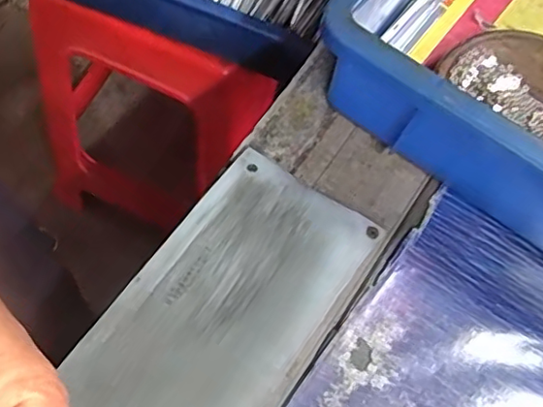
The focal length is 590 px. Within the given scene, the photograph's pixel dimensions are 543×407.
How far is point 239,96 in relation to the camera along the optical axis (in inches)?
23.85

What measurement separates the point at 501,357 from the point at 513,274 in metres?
0.049

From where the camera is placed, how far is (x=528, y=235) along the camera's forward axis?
14.01 inches

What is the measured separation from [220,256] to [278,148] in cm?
8.1

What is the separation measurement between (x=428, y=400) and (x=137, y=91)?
89.3 cm

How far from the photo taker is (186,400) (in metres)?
0.291

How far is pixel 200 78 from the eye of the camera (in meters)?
0.610

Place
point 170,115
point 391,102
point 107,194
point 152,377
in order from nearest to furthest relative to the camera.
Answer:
point 152,377, point 391,102, point 107,194, point 170,115

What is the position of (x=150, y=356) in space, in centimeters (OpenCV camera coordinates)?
(-6.3, 7.9, 29.9)

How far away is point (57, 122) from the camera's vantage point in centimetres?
80.9

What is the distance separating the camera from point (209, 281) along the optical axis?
0.319m

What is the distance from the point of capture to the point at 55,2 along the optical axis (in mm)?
606

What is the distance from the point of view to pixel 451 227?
35.9cm

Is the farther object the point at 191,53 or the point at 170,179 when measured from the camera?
the point at 170,179

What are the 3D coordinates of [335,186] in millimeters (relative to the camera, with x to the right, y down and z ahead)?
(37, -10, 361)

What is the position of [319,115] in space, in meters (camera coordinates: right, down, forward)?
(0.029, -0.054, 0.380)

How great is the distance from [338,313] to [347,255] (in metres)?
0.033

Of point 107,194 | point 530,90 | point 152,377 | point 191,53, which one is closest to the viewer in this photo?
point 152,377

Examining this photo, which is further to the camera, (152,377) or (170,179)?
(170,179)

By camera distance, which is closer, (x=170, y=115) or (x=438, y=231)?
(x=438, y=231)

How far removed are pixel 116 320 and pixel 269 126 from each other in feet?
0.495

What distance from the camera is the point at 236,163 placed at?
1.148 feet

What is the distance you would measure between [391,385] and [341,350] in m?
0.031
